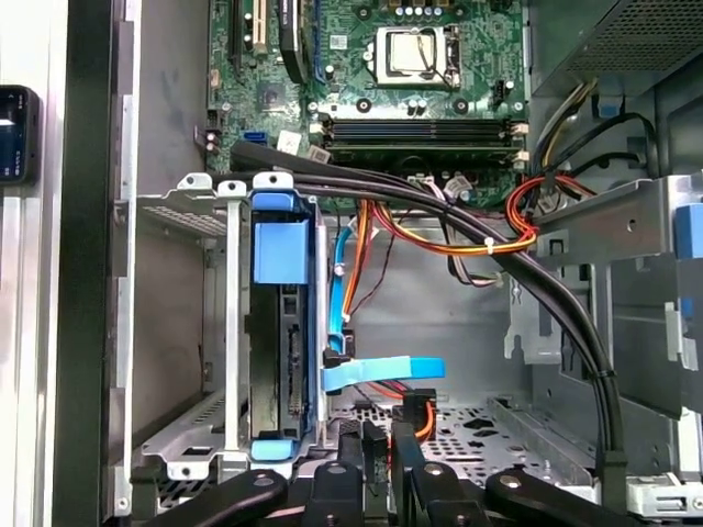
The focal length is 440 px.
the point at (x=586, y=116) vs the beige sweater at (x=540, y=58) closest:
Not in the image
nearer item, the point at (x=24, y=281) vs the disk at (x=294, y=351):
The disk at (x=294, y=351)
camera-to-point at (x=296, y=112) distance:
33.1 centimetres
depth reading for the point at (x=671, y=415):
18.4 centimetres
